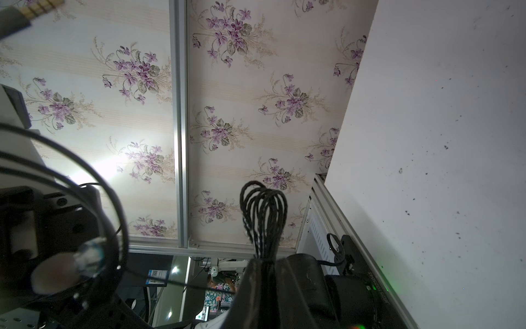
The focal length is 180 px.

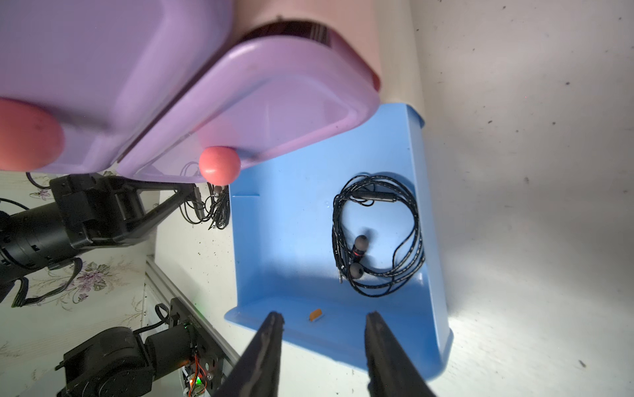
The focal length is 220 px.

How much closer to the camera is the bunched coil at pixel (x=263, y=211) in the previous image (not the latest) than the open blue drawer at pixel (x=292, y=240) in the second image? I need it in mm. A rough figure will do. 147 mm
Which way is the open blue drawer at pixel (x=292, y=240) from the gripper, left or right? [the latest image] left
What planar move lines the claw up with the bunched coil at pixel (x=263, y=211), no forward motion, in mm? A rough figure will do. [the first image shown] left 1 mm, up 22 mm
